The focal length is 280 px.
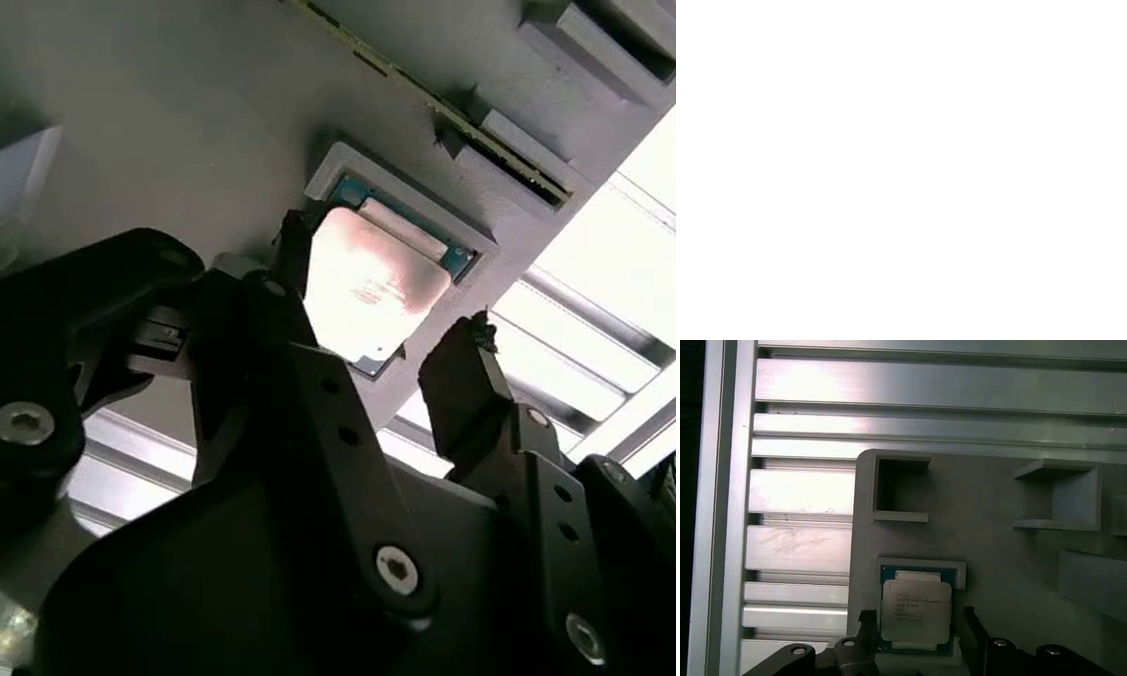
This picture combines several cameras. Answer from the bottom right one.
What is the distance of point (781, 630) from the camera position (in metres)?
0.194

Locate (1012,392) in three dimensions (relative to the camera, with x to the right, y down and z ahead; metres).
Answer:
(0.079, -0.085, 0.197)

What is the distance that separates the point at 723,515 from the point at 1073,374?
0.884 feet

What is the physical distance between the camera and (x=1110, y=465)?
0.189 meters

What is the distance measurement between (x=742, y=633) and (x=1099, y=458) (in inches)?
11.14

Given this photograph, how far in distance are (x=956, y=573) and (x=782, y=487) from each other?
0.435 feet

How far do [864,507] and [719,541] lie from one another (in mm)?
107

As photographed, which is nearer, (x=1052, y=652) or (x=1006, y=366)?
(x=1052, y=652)

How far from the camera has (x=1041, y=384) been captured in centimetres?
19.7

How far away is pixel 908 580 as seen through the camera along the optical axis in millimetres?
172

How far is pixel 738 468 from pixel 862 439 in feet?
0.299

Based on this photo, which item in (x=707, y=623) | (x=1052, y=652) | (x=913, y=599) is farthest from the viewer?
(x=707, y=623)

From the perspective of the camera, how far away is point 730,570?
0.194m

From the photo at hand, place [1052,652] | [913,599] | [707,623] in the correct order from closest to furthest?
1. [1052,652]
2. [913,599]
3. [707,623]

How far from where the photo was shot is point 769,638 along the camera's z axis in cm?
19.4

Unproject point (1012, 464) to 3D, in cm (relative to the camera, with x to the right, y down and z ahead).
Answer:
(7.6, -3.1, 18.9)

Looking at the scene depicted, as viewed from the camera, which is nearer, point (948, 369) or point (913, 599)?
point (913, 599)

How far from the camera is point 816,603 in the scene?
194 mm

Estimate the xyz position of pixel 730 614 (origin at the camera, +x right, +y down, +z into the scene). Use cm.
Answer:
(-12.1, 7.3, 19.3)

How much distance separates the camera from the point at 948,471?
189 mm

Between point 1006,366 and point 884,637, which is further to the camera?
point 1006,366

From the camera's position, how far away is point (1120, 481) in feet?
0.621

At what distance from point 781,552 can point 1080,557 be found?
0.644 feet
